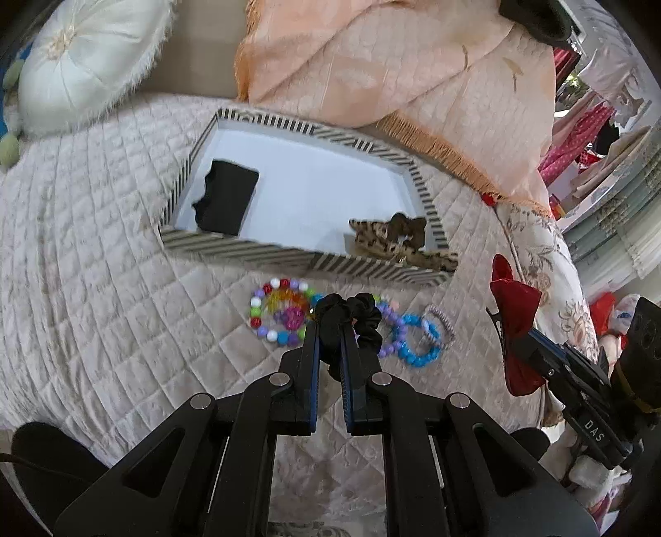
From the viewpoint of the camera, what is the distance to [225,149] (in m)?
0.295

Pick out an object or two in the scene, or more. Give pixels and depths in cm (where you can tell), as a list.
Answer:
- quilted bed cover [90, 263]
- blue bracelet [419, 343]
- striped tray [248, 250]: 21.8 cm
- black scrunchie [350, 316]: 12.3 cm
- leopard bow [397, 242]: 29.8 cm

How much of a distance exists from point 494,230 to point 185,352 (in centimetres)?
61.6

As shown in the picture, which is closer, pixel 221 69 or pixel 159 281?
pixel 159 281

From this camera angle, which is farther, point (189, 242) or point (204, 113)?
point (204, 113)

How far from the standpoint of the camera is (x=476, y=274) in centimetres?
36.7

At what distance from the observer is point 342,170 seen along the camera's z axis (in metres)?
0.355

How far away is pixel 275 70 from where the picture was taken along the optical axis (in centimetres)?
33.1

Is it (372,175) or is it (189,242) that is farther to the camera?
(372,175)

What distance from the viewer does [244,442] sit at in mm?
51

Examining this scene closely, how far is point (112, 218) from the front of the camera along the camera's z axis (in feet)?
0.652

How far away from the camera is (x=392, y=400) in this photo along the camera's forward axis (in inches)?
2.66

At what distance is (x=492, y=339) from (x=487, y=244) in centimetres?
21.1

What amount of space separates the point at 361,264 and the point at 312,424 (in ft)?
0.629

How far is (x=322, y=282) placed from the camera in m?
0.256

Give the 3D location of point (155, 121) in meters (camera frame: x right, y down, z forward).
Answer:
(-0.276, -0.240, 0.287)

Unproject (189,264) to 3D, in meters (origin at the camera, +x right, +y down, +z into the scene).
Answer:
(-0.127, -0.006, 0.213)

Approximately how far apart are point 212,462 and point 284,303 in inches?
6.91
